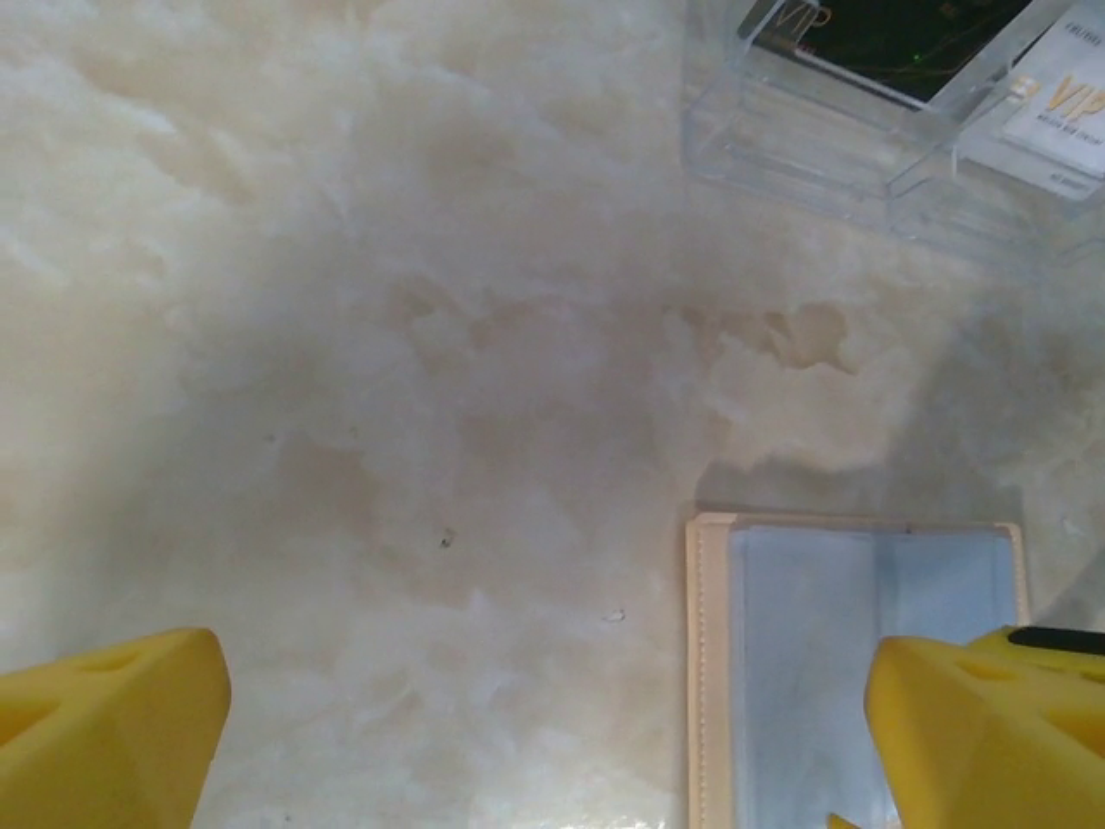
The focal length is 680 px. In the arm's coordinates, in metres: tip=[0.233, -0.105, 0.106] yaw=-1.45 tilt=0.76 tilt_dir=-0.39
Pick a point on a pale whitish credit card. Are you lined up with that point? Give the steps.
Pale whitish credit card: pixel (1057, 125)
Going straight down, the gripper lands at: (393, 610)
Offset right in the image: about 0.238 m
Offset up in the image: about 0.181 m
Image right, in the arm's axes = (cos(yaw), sin(yaw)) = (cos(-1.45), sin(-1.45)) = (0.121, -0.993)
Image up, in the arm's axes = (-sin(yaw), cos(yaw)) = (0.993, 0.121)
Move = offset right * image right + offset up * image up = 0.238 * (0.121, -0.993) + 0.181 * (0.993, 0.121) = (0.209, -0.214) m
New position = tip + move = (0.233, -0.105) + (0.209, -0.214) = (0.442, -0.319) m
Length of the move = sqrt(0.209^2 + (-0.214)^2) = 0.299 m
Lined up (within 0.02 m)? 0.299 >= 0.02, so no
